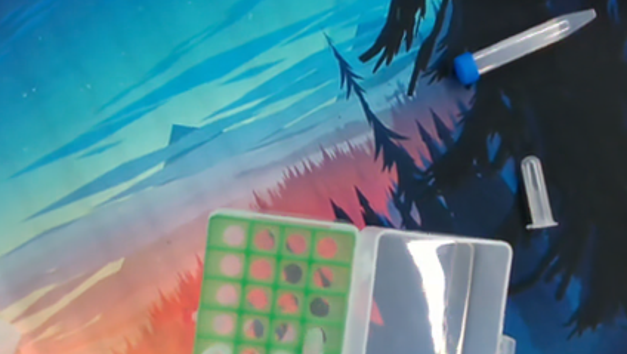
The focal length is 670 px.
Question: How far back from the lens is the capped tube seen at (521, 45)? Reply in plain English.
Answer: 492 mm.

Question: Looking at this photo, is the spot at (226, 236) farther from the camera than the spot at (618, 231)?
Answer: No.

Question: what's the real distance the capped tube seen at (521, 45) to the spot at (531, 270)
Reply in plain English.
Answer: Somewhere around 166 mm.

